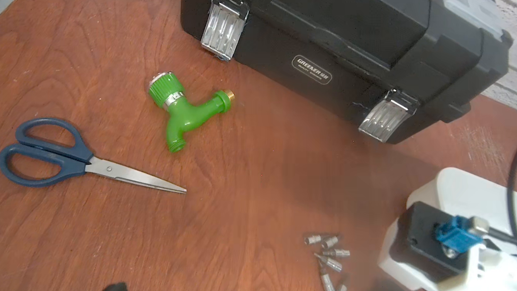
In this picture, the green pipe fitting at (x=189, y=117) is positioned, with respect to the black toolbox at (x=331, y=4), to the left.
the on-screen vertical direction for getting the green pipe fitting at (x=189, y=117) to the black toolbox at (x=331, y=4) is up
